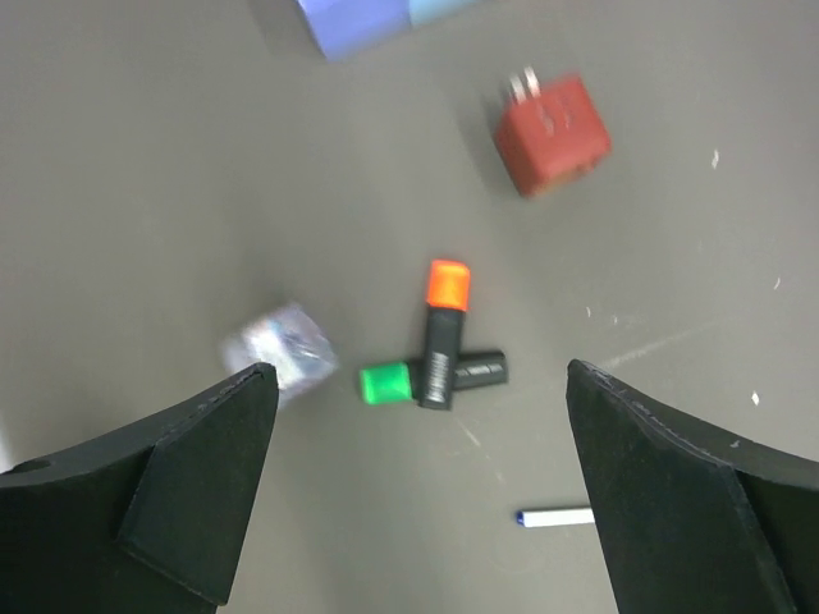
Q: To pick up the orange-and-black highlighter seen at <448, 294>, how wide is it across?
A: 0.025 m, roughly.
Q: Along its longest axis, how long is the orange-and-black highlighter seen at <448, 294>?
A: Best guess, 0.106 m.
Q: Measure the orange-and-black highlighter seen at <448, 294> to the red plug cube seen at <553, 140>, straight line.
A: Looks like 0.125 m.
